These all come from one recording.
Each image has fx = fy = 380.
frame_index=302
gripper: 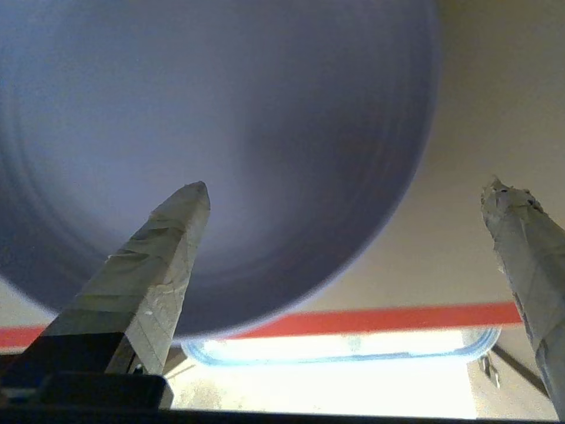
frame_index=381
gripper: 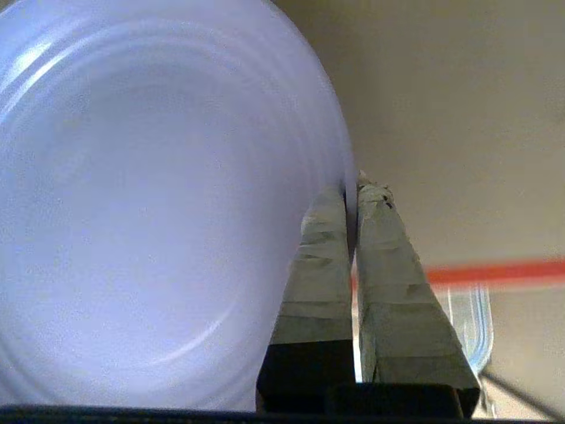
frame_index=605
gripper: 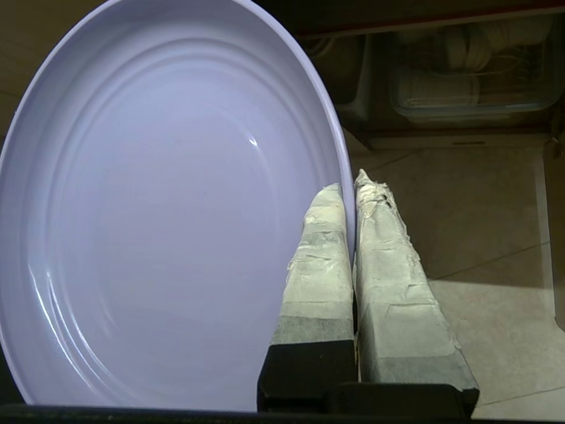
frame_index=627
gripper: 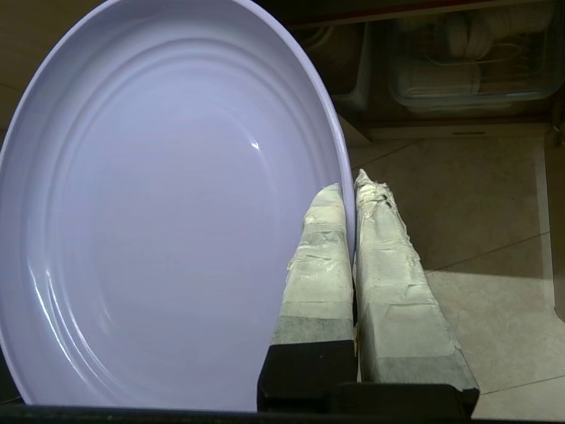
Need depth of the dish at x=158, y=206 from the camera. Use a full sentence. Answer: Along the camera's viewing axis, the dish at x=158, y=206 is 18.8 cm out.
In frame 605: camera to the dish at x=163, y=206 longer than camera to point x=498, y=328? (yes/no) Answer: No.
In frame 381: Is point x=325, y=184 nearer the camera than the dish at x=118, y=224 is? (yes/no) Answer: Yes.
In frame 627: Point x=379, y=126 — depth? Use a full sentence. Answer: The camera is separated from point x=379, y=126 by 90.4 cm.
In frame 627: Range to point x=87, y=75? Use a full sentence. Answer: The camera is separated from point x=87, y=75 by 19.5 cm.
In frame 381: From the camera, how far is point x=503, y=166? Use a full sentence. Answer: The distance from the camera to point x=503, y=166 is 16.3 cm.
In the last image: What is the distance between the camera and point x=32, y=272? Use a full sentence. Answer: Relative to the camera, point x=32, y=272 sits at a depth of 20.5 cm.
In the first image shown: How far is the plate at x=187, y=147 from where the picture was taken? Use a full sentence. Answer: The plate at x=187, y=147 lies at roughly 17.5 cm from the camera.
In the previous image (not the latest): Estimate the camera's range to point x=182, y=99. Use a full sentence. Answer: Seen from the camera, point x=182, y=99 lies at a depth of 18.4 cm.
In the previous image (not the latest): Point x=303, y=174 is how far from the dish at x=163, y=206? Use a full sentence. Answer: The dish at x=163, y=206 and point x=303, y=174 are 7.6 cm apart.
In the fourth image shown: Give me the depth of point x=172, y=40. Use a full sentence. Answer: In camera coordinates, point x=172, y=40 has a depth of 17.8 cm.
